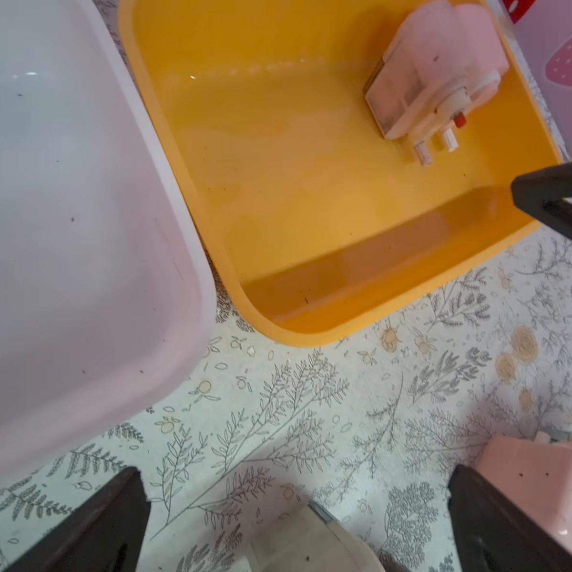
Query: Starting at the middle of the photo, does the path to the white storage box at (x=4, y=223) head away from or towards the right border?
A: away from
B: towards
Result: A
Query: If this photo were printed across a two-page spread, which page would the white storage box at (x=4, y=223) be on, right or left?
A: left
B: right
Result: A
